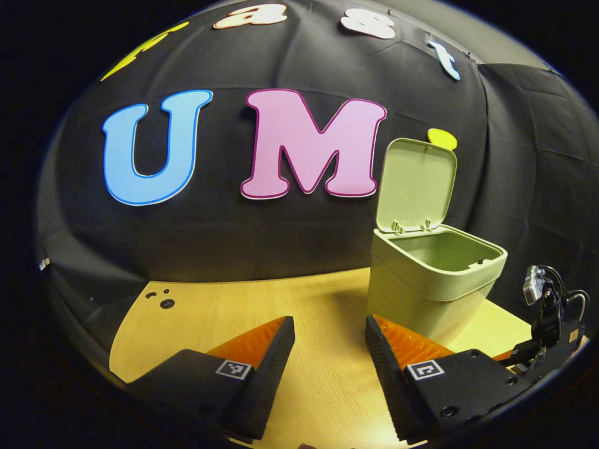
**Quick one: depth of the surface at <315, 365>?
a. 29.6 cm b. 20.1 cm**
a.

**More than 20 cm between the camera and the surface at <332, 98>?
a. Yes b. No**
a.

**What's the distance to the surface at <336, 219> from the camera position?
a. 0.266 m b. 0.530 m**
b.

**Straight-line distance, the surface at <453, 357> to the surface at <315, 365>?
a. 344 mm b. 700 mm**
a.

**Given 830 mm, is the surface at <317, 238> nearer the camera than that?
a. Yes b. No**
a.

